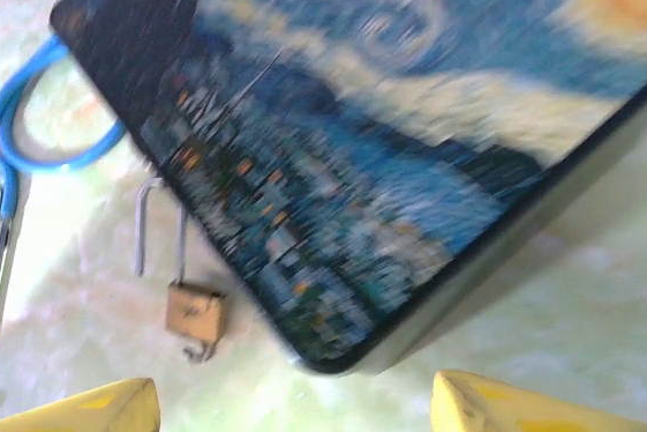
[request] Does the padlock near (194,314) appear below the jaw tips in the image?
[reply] No
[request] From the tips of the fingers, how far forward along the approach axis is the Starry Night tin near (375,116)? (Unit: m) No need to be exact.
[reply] 0.09 m
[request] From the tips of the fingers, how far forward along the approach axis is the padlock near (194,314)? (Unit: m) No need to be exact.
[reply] 0.12 m
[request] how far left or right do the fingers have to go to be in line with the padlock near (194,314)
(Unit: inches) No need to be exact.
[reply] 2 in left
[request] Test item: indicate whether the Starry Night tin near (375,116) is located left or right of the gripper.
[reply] Right
